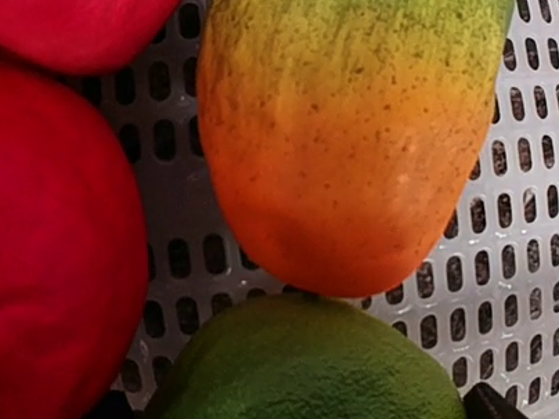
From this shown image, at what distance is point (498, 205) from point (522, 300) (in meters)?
0.032

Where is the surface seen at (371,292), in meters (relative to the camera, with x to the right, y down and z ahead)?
(0.018, 0.016, 0.092)

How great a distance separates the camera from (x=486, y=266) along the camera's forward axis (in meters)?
0.132

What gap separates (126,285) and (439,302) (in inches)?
3.53

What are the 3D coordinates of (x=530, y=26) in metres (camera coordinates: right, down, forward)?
(0.081, -0.057, 0.130)

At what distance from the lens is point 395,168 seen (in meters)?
0.076

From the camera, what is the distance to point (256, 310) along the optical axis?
0.093 m

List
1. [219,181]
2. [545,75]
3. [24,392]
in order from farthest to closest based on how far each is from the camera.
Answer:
[545,75] > [219,181] > [24,392]

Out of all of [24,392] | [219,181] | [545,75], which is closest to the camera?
[24,392]

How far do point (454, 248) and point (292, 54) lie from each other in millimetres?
83

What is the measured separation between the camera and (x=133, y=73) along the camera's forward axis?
0.387 ft

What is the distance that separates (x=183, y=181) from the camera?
12.0 cm

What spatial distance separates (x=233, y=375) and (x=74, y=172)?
4.3 cm

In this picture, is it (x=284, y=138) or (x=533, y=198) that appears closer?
(x=284, y=138)

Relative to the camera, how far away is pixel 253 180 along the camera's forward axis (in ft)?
0.263

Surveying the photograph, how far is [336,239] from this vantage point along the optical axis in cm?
8.1

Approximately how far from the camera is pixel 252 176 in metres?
0.080

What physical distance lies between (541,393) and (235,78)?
0.141 m

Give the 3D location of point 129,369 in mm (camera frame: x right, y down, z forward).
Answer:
(-41, 44, 121)

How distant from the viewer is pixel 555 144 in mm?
133

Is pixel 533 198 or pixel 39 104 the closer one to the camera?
pixel 39 104

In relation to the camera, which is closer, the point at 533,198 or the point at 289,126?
the point at 289,126

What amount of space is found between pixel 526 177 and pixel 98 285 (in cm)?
12.2
